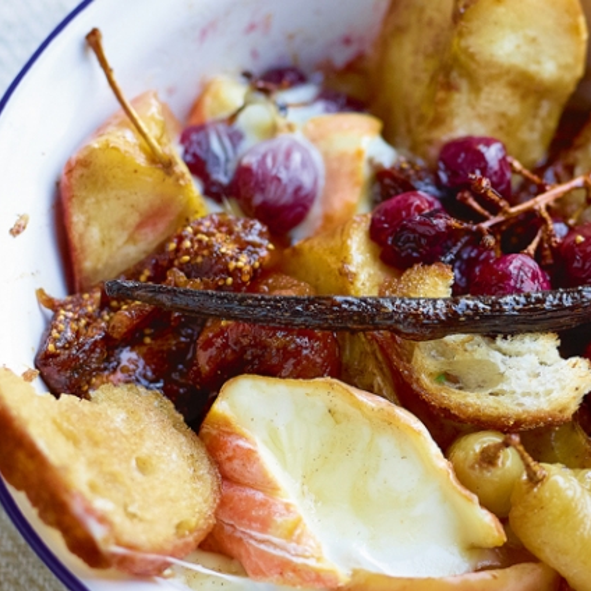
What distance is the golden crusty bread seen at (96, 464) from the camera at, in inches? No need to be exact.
10 inches

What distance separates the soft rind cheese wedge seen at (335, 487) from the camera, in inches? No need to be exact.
11 inches

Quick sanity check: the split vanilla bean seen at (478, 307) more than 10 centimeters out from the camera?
Yep

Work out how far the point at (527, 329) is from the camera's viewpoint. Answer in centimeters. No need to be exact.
28 centimeters

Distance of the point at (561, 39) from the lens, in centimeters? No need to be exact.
32 centimeters

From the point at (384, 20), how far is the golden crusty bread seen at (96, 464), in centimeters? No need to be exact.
14 centimeters

